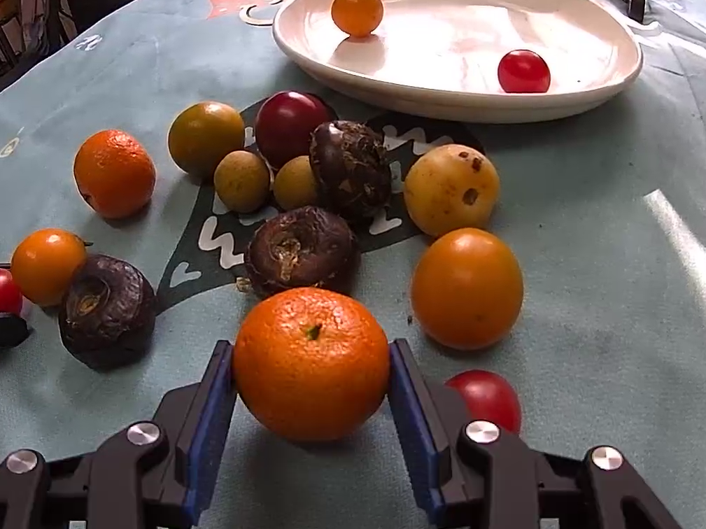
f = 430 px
teleop here, will the tangerine at <311, 365> fit between the pads at 0.03 m open?
no
What distance separates the red tomato at <489, 397> from the camera?
The camera is 0.106 m from the red tomato at <489, 397>.
